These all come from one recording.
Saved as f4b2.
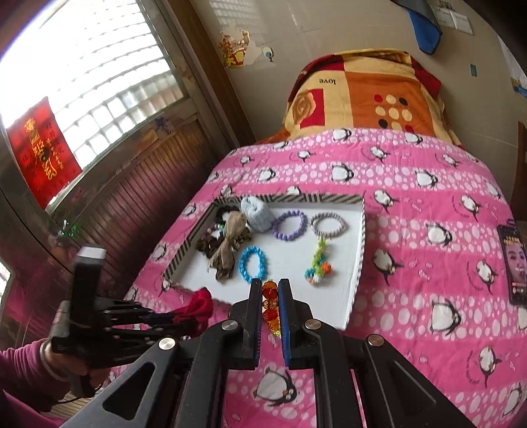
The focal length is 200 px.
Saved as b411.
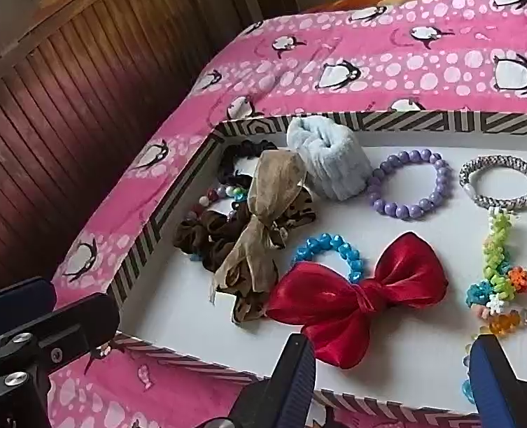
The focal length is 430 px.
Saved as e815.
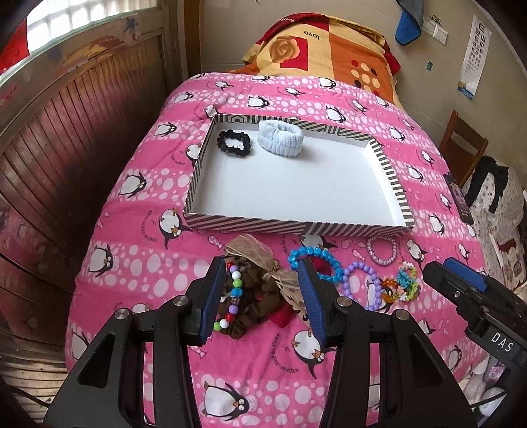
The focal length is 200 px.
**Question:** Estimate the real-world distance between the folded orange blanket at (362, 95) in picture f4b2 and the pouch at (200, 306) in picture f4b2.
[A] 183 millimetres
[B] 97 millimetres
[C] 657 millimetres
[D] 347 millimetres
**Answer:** [C] 657 millimetres

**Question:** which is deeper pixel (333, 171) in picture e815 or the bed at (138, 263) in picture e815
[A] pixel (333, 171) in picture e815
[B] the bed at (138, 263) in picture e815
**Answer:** [A] pixel (333, 171) in picture e815

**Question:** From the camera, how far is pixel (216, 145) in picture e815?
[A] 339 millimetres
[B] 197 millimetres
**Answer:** [A] 339 millimetres

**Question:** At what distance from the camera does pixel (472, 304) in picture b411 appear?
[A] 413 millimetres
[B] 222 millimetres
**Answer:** [B] 222 millimetres

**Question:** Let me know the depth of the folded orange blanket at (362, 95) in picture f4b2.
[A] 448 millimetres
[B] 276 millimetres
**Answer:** [A] 448 millimetres

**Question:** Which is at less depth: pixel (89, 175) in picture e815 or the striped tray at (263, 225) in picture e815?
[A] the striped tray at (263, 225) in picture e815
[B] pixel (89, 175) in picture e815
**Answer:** [A] the striped tray at (263, 225) in picture e815

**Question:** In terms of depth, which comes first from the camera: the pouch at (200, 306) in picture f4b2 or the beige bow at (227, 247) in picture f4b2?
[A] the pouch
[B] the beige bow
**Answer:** [A] the pouch

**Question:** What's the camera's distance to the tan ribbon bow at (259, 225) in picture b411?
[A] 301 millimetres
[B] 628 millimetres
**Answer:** [A] 301 millimetres

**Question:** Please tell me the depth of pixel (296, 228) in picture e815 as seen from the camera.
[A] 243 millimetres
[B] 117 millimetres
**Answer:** [A] 243 millimetres

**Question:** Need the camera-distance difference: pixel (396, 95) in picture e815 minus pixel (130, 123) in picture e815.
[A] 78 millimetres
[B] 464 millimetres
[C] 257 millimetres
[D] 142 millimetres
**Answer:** [A] 78 millimetres

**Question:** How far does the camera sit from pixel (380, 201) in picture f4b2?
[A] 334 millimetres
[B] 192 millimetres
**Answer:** [A] 334 millimetres

